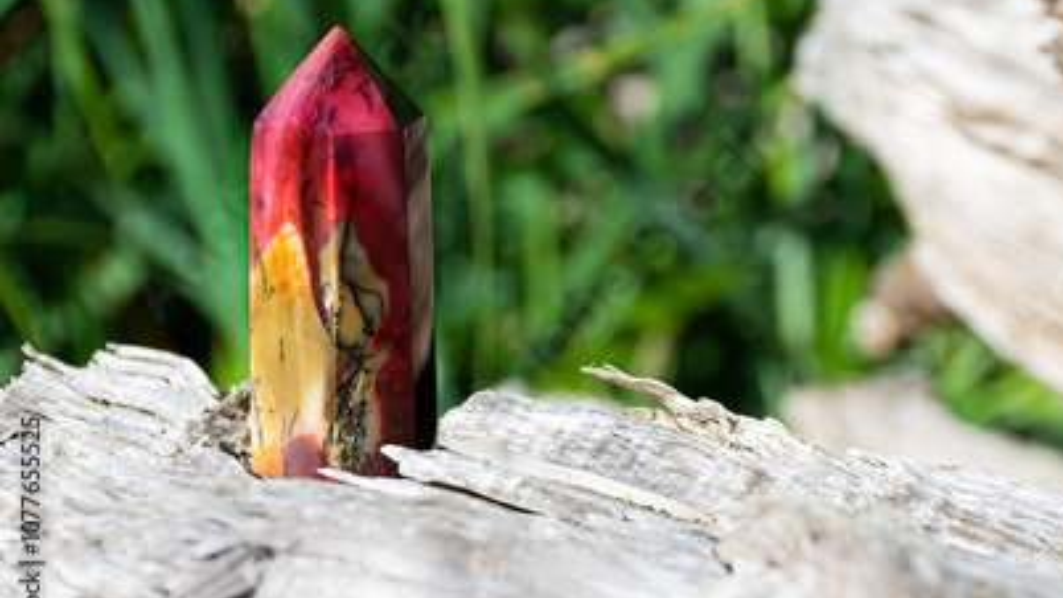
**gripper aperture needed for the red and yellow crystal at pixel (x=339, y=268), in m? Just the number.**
0.030

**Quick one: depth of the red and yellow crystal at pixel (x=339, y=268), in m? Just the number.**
0.337

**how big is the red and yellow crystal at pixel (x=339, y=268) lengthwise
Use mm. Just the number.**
72

